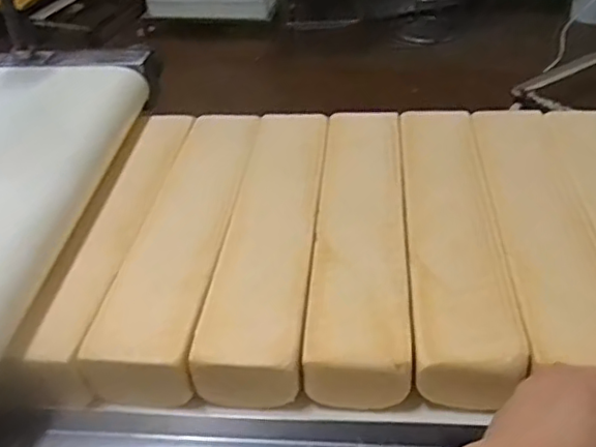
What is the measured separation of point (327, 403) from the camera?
44.6cm

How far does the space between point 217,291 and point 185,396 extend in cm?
8.6

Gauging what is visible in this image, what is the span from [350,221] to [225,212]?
11.3 centimetres

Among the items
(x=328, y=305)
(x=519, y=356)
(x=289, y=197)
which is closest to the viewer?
(x=519, y=356)

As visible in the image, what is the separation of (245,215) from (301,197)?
0.056 meters

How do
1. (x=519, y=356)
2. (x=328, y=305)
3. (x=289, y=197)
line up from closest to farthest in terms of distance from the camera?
(x=519, y=356)
(x=328, y=305)
(x=289, y=197)

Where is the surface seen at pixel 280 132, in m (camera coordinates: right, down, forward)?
(-0.018, -0.098, 0.674)

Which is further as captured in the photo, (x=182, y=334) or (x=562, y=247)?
(x=562, y=247)

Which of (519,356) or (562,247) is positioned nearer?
(519,356)

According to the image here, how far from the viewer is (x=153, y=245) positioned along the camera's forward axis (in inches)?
21.33

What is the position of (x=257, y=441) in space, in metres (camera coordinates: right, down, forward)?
(-0.028, 0.149, 0.429)

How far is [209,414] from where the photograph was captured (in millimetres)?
437

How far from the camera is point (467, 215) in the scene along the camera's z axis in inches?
21.39

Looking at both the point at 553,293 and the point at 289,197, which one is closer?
the point at 553,293

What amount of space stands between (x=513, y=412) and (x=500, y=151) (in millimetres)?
340

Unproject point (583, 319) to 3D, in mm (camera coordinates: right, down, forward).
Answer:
(202, 68, 443)

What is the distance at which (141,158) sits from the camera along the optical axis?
653mm

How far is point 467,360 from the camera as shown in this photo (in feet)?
1.374

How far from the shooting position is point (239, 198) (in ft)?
1.900

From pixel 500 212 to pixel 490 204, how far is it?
0.015m

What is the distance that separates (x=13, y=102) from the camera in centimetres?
68.7

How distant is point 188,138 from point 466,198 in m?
0.301

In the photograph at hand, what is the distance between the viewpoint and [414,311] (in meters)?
0.457
